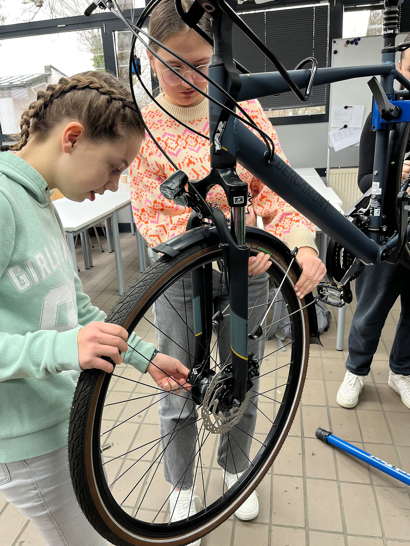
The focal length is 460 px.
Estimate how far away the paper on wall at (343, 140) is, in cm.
369.1
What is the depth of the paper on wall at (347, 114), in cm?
368.4
